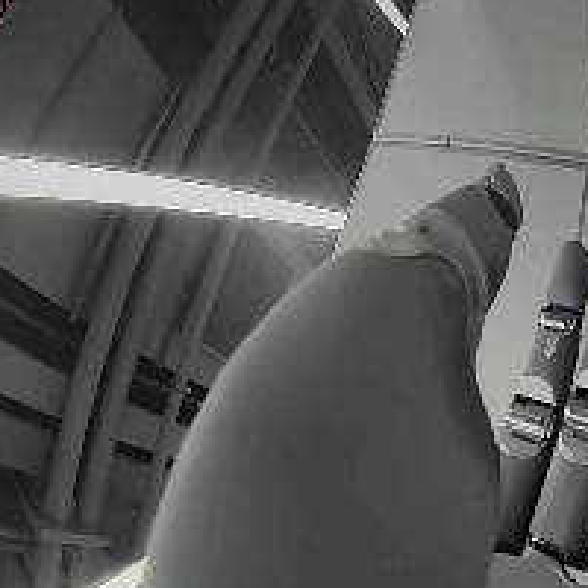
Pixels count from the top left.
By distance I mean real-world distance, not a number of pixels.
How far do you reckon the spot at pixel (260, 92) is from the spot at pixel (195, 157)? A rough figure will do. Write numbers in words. Two feet.
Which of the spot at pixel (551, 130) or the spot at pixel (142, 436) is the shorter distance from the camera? The spot at pixel (551, 130).
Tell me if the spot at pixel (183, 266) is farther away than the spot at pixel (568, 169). Yep.
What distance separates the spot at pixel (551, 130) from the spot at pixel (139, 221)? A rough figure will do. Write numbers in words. Six feet.
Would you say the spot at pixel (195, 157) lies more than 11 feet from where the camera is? Nope.
